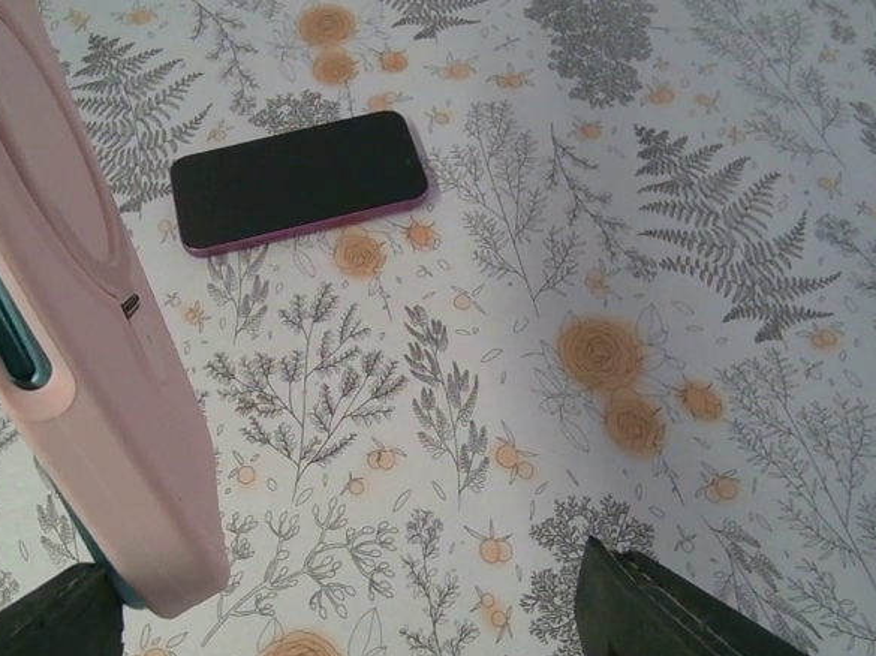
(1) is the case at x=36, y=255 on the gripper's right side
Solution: no
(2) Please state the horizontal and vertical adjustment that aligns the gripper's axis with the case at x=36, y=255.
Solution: left: 1.7in and up: 1.9in
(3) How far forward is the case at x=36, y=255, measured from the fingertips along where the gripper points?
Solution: approximately 0.3in
